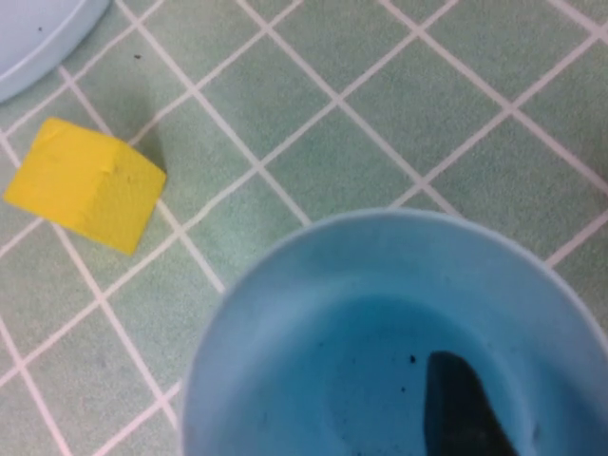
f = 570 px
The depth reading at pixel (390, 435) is 18 centimetres.
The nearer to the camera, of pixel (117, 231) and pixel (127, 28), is pixel (117, 231).
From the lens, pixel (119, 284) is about 23 centimetres away.
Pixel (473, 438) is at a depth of 8 centimetres.
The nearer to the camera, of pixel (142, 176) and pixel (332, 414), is pixel (332, 414).
